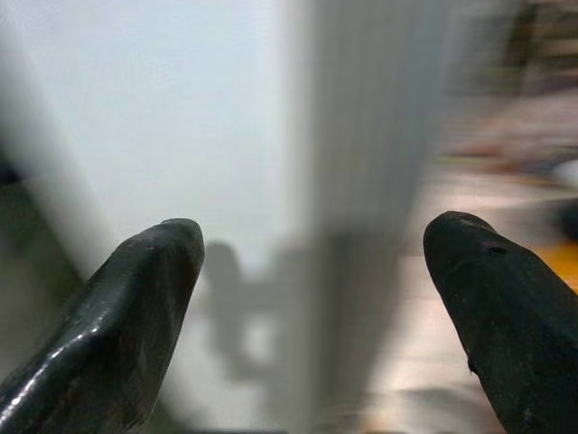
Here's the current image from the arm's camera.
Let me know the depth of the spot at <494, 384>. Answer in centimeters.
Its depth is about 7.1 cm.
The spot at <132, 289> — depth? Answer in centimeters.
About 6.6 cm from the camera.
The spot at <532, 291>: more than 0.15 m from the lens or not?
No.
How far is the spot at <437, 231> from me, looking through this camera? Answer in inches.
3.8 in or so.
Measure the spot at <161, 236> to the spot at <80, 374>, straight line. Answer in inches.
It's about 1.3 in.
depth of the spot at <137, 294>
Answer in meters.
0.067 m.
